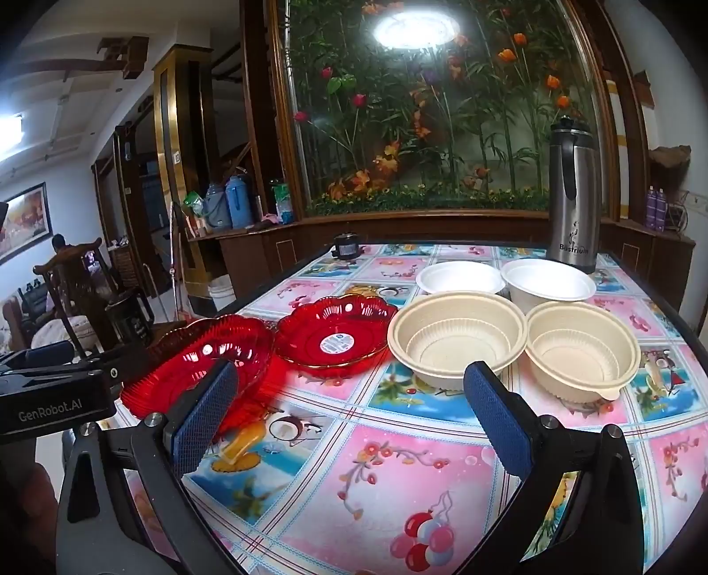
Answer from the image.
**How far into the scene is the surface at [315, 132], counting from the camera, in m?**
1.381 meters

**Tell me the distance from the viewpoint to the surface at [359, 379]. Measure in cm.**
27.5 centimeters

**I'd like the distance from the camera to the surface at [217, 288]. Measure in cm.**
192.4 centimeters

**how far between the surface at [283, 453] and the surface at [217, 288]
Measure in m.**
1.985 meters

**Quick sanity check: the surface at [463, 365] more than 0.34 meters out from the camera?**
no

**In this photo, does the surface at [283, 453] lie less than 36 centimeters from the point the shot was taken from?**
yes

